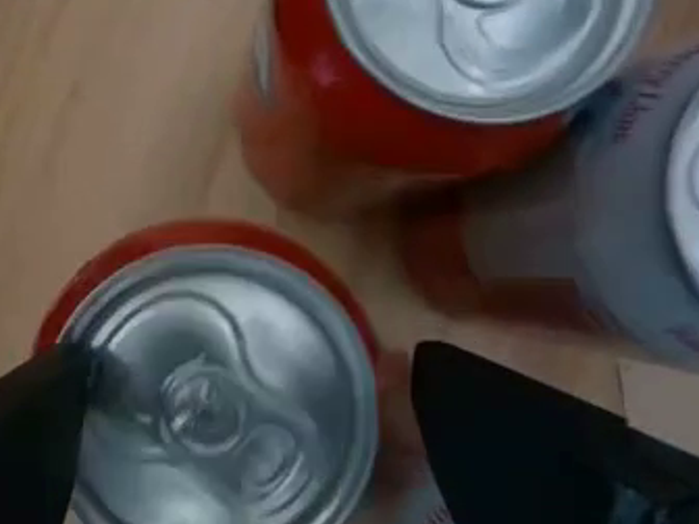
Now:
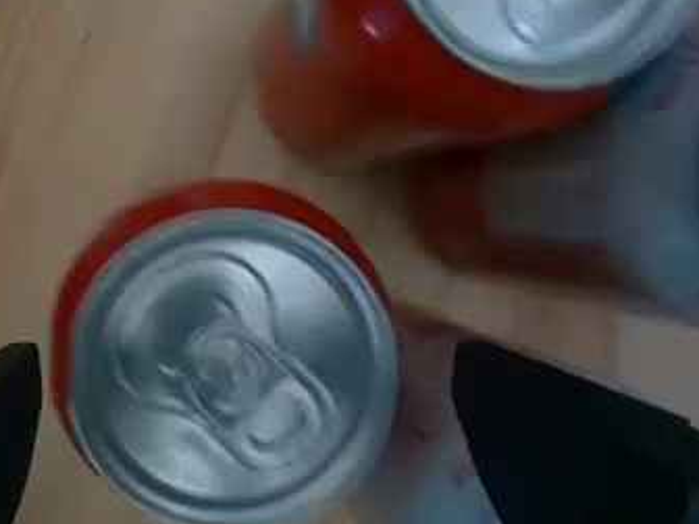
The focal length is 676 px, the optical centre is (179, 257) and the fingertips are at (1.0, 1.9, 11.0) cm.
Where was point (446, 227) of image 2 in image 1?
[435, 273]
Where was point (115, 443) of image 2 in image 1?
[98, 498]
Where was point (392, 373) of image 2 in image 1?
[372, 412]
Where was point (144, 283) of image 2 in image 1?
[117, 324]
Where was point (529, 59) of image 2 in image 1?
[477, 97]
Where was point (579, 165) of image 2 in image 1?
[547, 203]
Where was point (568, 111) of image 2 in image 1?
[524, 147]
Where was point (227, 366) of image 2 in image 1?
[207, 408]
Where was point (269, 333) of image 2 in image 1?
[247, 374]
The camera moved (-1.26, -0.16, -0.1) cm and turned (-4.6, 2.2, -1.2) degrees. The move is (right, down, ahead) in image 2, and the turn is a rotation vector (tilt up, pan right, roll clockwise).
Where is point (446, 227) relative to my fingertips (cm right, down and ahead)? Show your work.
Same point in image 1: (435, 273)
Lens distortion: small
Without the rotation = (435, 273) rotated by (4.6, -2.2, 1.2) degrees = (406, 224)
Shift in x = 406 - 446 = -40 px
Pixels from centre = 406 - 179 = 227 px
Depth = (focal length * move right - pixels from centre * move ahead) / shift = (676 * (-1.26) - 227 * (-0.1)) / (-40) = (-851.76 - (-22.7)) / (-40) = -829.06 / (-40) = 20.7 cm
Right of the camera = (x - centre x) * depth / focal length = (446 - 179) * 20.7 / 676 = 8.2 cm
Down from the camera = (y - centre y) * depth / focal length = (227 - 257) * 20.7 / 676 = -0.9 cm
Offset = (right, down, depth) - fingertips = (8.2, -0.9, 20.7) - (1.0, 1.9, 11.0) = (7.2, -2.8, 9.7) cm
Is that point where the fingertips would close? no
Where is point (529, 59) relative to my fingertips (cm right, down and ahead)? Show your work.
Same point in image 1: (477, 97)
Lens distortion: small
Without the rotation = (477, 97) rotated by (4.6, -2.2, 1.2) degrees = (456, 48)
Shift in x = 456 - 529 = -73 px
Pixels from centre = 456 - 179 = 277 px
Depth = (focal length * move right - pixels from centre * move ahead) / shift = (676 * (-1.26) - 277 * (-0.1)) / (-73) = (-851.76 - (-27.7)) / (-73) = -824.06 / (-73) = 11.3 cm
Right of the camera = (x - centre x) * depth / focal length = (529 - 179) * 11.3 / 676 = 5.9 cm
Down from the camera = (y - centre y) * depth / focal length = (59 - 257) * 11.3 / 676 = -3.3 cm
Offset = (right, down, depth) - fingertips = (5.9, -3.3, 11.3) - (1.0, 1.9, 11.0) = (4.9, -5.2, 0.3) cm
Is that point where the fingertips would close? no
